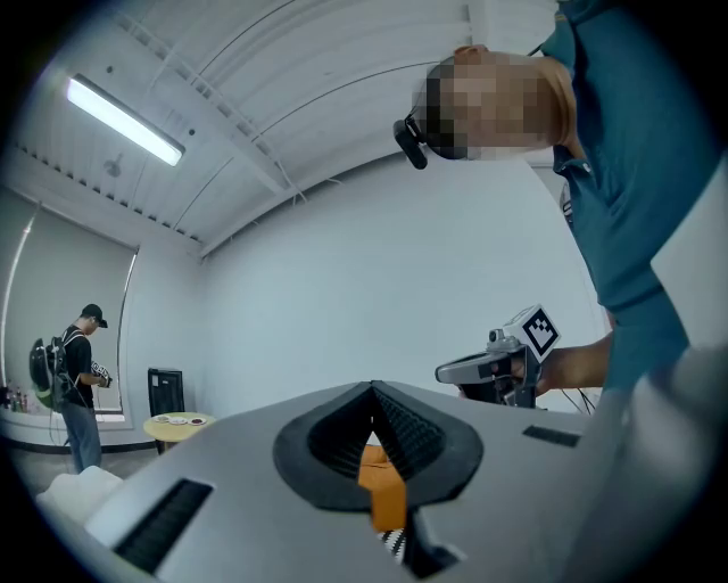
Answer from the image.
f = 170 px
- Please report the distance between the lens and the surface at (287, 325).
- 50.3 in
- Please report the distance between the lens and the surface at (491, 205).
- 36.3 in
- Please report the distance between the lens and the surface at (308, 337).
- 46.3 in
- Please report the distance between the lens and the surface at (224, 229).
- 70.2 in
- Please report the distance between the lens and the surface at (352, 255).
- 47.5 in
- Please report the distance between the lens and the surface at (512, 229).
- 33.3 in
